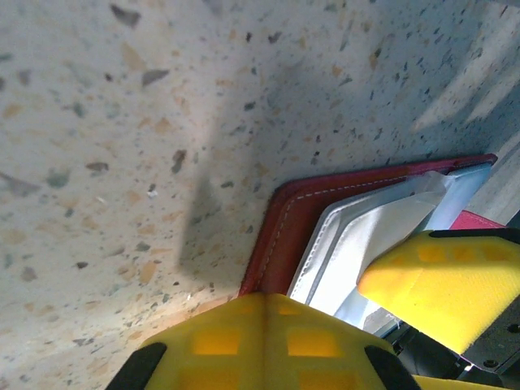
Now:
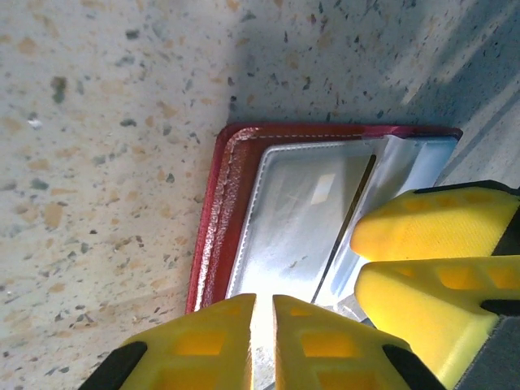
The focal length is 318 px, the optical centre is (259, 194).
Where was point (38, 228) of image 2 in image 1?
[133, 285]
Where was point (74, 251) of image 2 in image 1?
[156, 302]
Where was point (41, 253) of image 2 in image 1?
[130, 307]
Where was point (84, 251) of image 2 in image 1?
[164, 301]
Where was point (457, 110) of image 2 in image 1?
[490, 143]
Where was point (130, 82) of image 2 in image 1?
[237, 148]
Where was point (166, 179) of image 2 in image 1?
[246, 230]
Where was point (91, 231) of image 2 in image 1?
[175, 283]
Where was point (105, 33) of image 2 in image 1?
[227, 107]
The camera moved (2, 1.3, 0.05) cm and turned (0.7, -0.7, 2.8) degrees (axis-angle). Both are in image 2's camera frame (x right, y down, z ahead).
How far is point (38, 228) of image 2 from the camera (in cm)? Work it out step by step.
Match in image 1: (133, 285)
Lens distortion: small
Corrected for the turn = (133, 285) rotated by (-0.7, 0.7, -2.8) degrees = (142, 295)
Shift in x = 142 - 38 = 104 px
Pixels from centre = 142 - 259 = -117 px
Depth = (focal length * move right - pixels from centre * move ahead) / shift = (318 * 2 - (-117) * 0.05) / 104 = (636 - (-5.85)) / 104 = 641.85 / 104 = 6.2 cm
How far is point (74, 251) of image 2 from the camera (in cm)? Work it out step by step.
Match in image 1: (156, 302)
Lens distortion: small
Corrected for the turn = (156, 302) rotated by (-0.7, 0.7, -2.8) degrees = (165, 311)
Shift in x = 165 - 74 = 91 px
Pixels from centre = 165 - 259 = -94 px
Depth = (focal length * move right - pixels from centre * move ahead) / shift = (318 * 2 - (-94) * 0.05) / 91 = (636 - (-4.7)) / 91 = 640.7 / 91 = 7.0 cm
